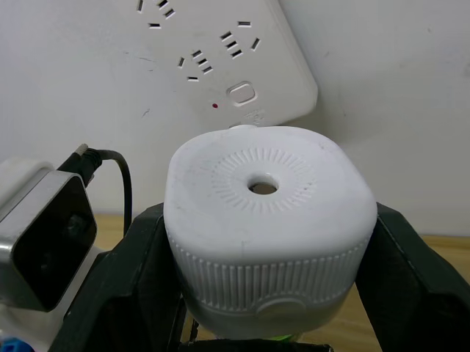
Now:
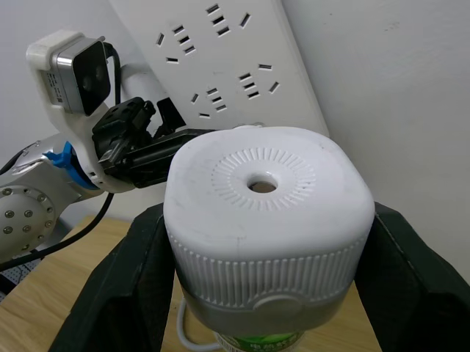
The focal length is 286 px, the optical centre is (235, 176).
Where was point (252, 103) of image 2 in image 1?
[237, 62]
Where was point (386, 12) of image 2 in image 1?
out of view
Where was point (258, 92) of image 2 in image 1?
[240, 51]
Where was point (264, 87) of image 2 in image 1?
[245, 45]
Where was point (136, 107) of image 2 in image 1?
moved
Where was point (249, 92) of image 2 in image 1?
[232, 51]
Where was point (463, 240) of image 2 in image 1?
[467, 187]
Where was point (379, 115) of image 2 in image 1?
[368, 63]
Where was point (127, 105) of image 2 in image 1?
moved
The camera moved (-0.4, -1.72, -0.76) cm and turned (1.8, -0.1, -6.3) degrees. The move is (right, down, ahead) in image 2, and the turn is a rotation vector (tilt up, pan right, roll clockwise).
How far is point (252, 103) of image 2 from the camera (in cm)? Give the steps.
Same point in image 1: (237, 62)
Lens distortion: small
Corrected for the turn = (237, 62) rotated by (-1.8, 0.1, 6.3) degrees = (249, 73)
Shift in y = 73 - 103 = -30 px
Pixels from centre = 73 - 176 = -103 px
Depth = (focal length * move down - pixels from centre * move ahead) / shift = (286 * (-1.72) - (-103) * (-0.76)) / (-30) = (-491.92 - 78.28) / (-30) = -570.2 / (-30) = 19.0 cm
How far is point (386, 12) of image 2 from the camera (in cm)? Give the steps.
Same point in image 1: out of view, so can't triangulate
Estimated depth: about 16.3 cm
